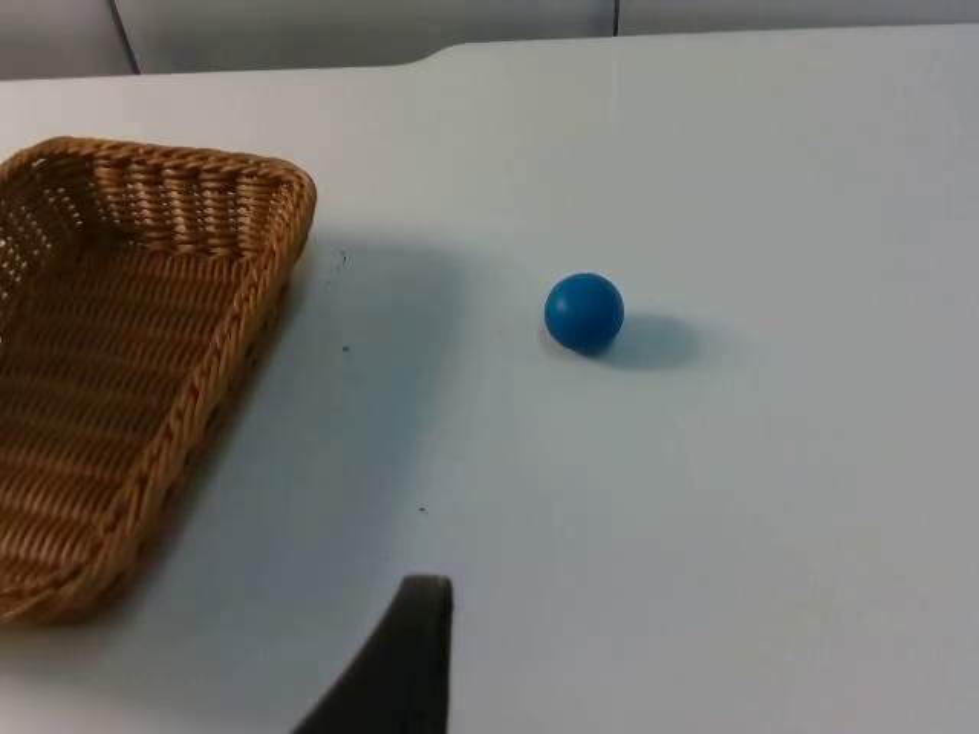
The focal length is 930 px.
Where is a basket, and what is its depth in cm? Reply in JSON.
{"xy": [170, 175], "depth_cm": 55.7}
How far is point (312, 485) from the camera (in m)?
0.483
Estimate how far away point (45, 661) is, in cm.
42.6
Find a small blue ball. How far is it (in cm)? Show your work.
Pixel: (585, 311)
Endpoints: (566, 348), (602, 277)
Apparent size = √((602 - 566)² + (348 - 277)²) = 80 px
Actual size ≈ 4.4 cm
Distance from the camera = focal length × actual size / apparent size = 930 × 4.4 / 80 = 51.2 cm
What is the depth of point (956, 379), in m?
0.510
